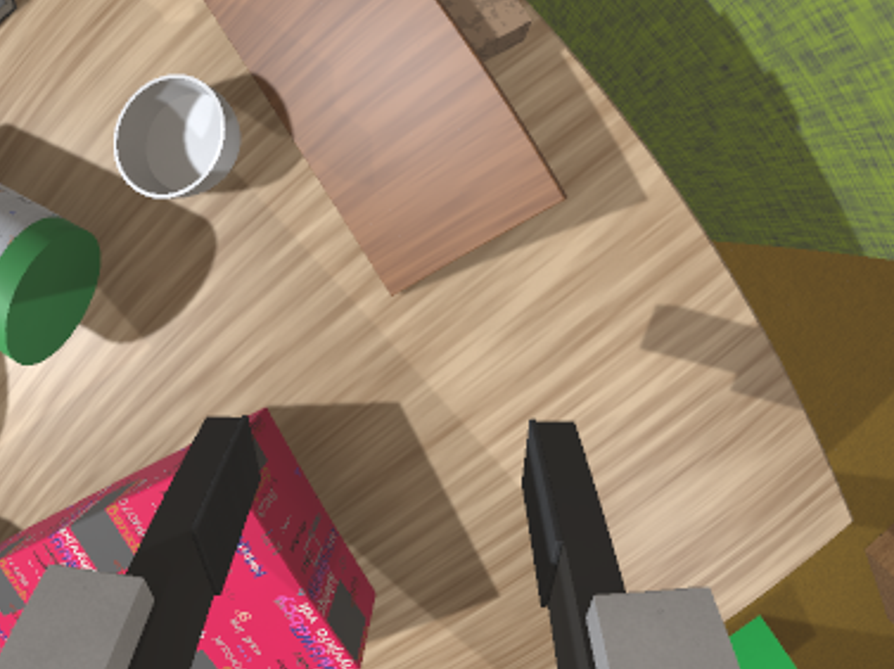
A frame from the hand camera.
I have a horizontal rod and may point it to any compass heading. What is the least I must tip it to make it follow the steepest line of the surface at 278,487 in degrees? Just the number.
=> 90
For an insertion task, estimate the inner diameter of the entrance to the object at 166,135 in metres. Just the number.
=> 0.048
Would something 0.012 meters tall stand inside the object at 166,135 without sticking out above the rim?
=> Yes.
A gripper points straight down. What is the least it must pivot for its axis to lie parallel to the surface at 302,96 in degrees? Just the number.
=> 65
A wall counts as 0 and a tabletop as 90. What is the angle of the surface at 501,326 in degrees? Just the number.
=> 90
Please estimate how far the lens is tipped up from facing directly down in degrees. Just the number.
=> 10
